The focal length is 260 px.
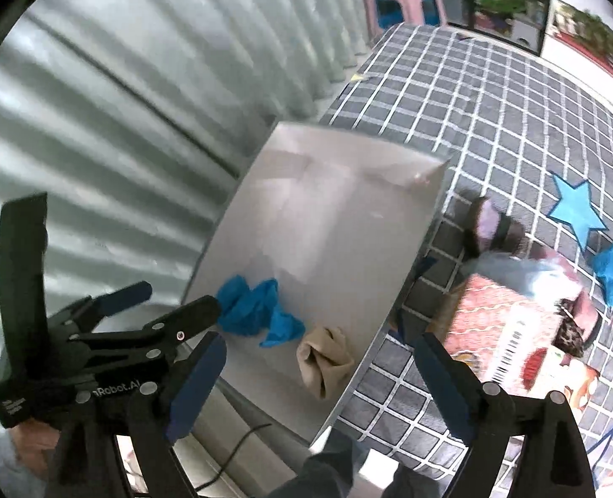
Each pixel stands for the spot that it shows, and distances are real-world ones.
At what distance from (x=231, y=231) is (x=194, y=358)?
202 mm

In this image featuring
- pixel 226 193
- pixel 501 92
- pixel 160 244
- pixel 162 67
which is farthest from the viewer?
pixel 226 193

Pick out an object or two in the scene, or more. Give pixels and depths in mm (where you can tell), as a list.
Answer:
- blue star (577, 215)
- pink patterned box (505, 333): 113 mm

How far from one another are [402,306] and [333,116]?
1.006 feet

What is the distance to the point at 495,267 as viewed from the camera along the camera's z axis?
0.681 feet

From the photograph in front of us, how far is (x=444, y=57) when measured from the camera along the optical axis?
339mm

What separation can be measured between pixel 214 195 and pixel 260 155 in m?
0.69

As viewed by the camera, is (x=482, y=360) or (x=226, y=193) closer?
(x=482, y=360)

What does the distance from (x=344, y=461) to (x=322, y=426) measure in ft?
1.33

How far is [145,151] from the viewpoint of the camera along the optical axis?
585 millimetres

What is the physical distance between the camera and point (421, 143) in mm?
316

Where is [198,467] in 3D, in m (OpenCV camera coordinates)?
(-0.347, 0.663, 0.529)

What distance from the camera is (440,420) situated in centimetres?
21.3

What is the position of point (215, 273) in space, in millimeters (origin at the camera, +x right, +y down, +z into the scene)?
(-100, 26, 271)

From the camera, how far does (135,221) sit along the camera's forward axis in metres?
0.66

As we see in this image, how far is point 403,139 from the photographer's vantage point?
0.33 metres

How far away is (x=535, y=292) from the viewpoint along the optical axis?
13.8 cm

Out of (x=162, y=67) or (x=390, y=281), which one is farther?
(x=162, y=67)
